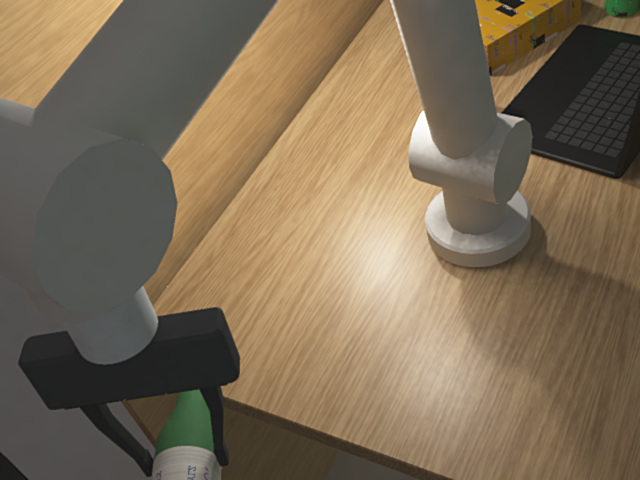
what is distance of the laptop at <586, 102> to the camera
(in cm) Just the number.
122.6
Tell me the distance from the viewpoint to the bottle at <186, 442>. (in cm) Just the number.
69.0
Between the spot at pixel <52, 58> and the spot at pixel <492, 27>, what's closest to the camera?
spot at pixel <52, 58>
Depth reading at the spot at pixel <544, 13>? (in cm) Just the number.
133.6
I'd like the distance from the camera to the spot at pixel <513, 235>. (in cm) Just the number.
104.3
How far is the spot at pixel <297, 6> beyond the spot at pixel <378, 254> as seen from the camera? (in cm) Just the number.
23.9
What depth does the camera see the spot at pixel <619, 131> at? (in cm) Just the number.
116.8
